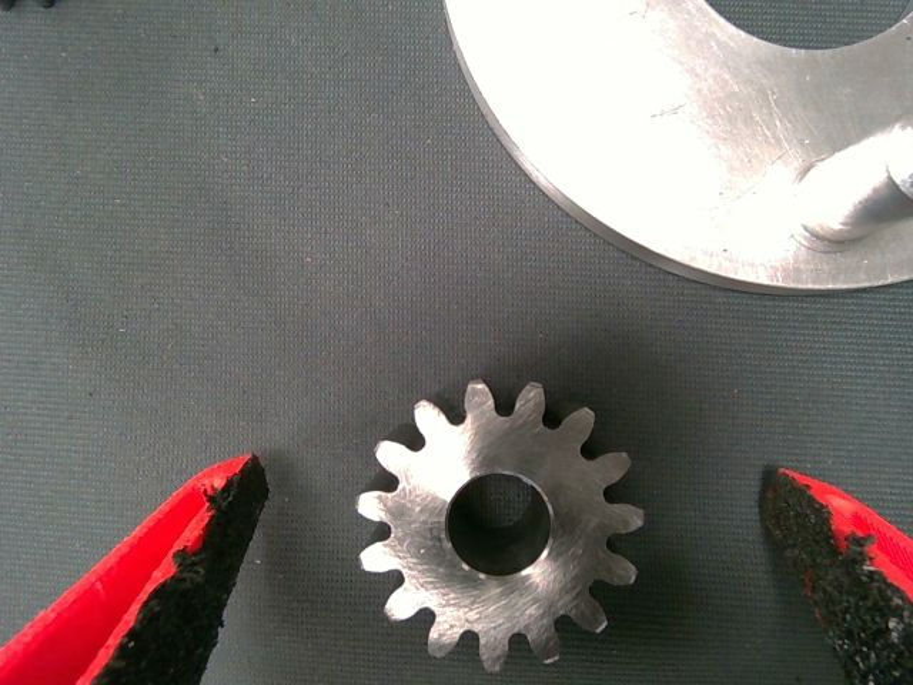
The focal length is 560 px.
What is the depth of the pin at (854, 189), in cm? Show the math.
True size ≈ 1.4 cm
Edges: (839, 151), (873, 233)
Size in the image = √((873 − 839)² + (233 − 151)²) = 89 px
Distance = focal length × true size / size in the image = 560 × 1.4 / 89 = 8.8 cm
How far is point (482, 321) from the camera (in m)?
0.10
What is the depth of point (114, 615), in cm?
6.5
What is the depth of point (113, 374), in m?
0.10
